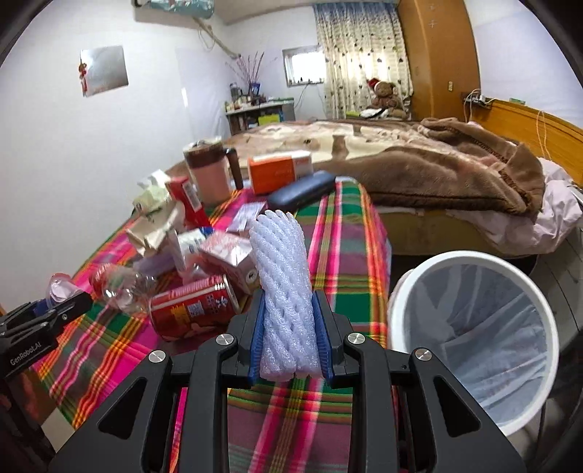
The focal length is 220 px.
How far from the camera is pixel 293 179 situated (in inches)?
17.27

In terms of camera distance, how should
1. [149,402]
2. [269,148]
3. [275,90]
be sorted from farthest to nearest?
[275,90], [269,148], [149,402]

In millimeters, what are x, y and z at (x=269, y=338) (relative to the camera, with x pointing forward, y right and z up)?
(89, -7, -41)

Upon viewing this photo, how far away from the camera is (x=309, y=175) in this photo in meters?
0.43

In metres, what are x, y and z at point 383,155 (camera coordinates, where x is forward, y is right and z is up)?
(0.617, 0.303, 0.267)

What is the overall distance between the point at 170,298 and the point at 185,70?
2.26 meters

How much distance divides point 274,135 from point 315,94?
1.48m

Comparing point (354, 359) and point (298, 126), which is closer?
point (354, 359)

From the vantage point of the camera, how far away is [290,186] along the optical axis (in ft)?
1.32

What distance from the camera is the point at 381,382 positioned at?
0.05 metres

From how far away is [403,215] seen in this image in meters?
0.57

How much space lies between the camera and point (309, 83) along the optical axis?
86.00 inches

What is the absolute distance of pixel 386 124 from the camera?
4.705 feet

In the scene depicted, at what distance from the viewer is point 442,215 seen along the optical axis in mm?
527

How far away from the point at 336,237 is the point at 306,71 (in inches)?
107.53

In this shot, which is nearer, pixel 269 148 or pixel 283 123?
pixel 269 148

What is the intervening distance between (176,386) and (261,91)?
3.02 metres

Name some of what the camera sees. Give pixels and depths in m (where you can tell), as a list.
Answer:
- white trash bin (470, 327)
- plaid table (343, 233): 0.305 m
- white foam net sleeve (282, 276)
